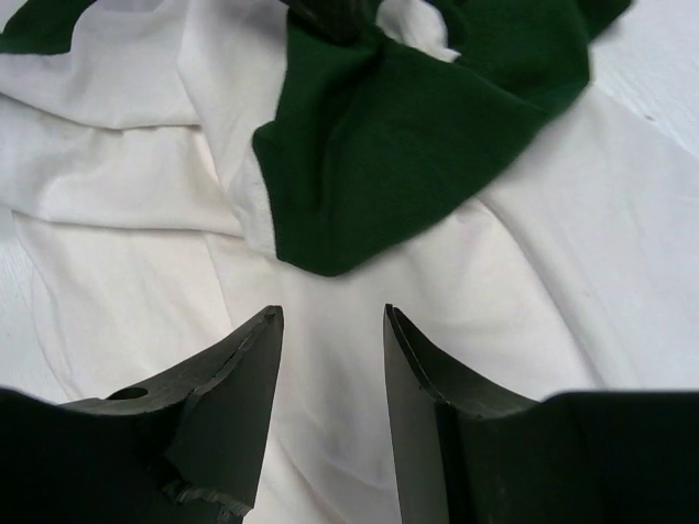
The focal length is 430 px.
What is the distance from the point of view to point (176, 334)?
0.268 meters

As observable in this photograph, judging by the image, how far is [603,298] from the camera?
208 millimetres

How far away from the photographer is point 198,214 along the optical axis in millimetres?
271

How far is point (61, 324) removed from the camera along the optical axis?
0.962ft

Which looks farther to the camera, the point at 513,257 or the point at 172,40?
the point at 172,40

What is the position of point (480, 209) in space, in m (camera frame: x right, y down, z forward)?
(0.069, -0.027, 0.227)

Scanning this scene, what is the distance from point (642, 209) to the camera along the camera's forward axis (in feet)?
0.679

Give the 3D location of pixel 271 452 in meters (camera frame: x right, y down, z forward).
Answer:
(-0.045, 0.110, 0.244)

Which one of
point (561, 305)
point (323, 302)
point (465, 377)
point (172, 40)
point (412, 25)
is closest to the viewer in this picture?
point (465, 377)

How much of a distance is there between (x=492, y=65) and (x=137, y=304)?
0.816 ft

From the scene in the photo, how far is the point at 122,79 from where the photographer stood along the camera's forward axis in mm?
296

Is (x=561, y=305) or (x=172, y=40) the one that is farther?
(x=172, y=40)

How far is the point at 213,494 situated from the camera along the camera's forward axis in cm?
7.6

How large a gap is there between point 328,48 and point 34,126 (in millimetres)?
218

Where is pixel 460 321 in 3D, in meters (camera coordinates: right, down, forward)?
(0.058, 0.031, 0.224)

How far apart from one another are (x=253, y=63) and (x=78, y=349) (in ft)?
0.719

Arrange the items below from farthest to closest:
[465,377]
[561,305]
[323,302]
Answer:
[323,302]
[561,305]
[465,377]

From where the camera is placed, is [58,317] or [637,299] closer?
[637,299]

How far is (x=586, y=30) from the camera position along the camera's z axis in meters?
0.198

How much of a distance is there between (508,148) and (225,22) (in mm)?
159

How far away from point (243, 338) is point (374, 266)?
0.136 metres

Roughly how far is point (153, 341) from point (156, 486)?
0.236 m

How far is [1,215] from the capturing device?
316mm
